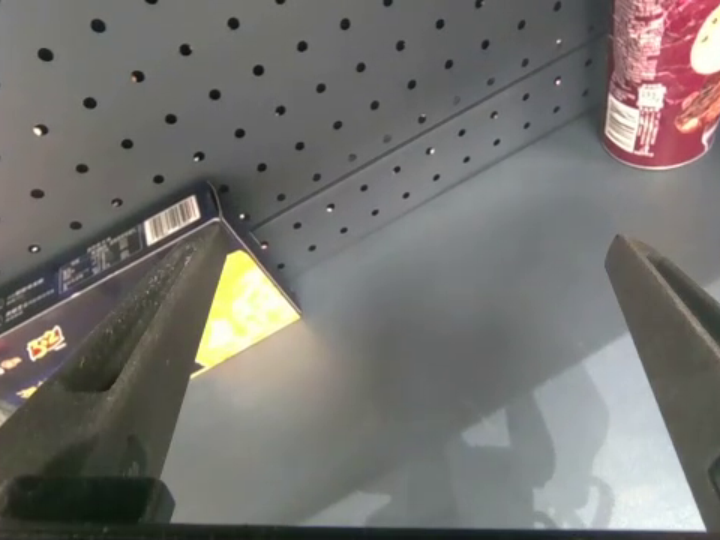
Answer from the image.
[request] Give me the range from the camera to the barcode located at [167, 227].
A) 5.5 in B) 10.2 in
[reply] B) 10.2 in
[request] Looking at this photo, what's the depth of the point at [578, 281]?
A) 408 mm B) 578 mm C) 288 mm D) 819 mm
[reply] C) 288 mm
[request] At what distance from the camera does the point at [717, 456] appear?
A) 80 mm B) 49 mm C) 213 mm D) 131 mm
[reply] A) 80 mm
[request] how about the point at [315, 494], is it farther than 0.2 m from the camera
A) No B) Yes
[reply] B) Yes
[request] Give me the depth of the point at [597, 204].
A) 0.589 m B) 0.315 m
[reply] B) 0.315 m
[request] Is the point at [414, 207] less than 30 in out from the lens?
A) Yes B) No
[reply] A) Yes
